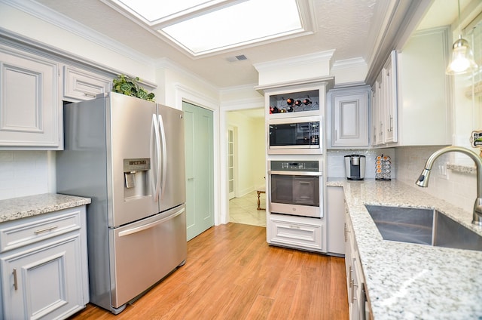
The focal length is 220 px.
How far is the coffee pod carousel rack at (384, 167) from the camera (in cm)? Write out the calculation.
Edges: (383, 154), (383, 180)
True size ~ 34.3 cm
Size in the image = 180 - 154 = 26 px
Distance = focal length * true size / size in the image = 220 * 34.3 / 26 = 290.2 cm
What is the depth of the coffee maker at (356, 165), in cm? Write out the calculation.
Edges: (355, 154), (355, 180)
True size ~ 34.6 cm
Size in the image = 180 - 154 = 26 px
Distance = focal length * true size / size in the image = 220 * 34.6 / 26 = 292.8 cm
